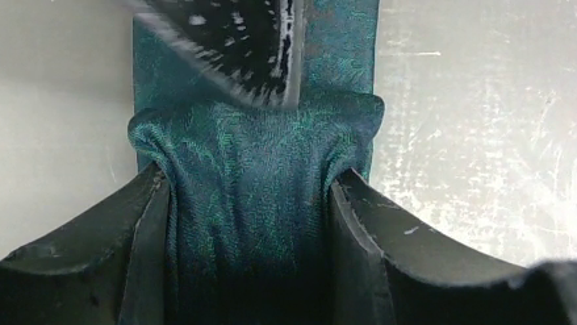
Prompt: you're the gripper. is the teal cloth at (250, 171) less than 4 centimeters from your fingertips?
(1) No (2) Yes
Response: 2

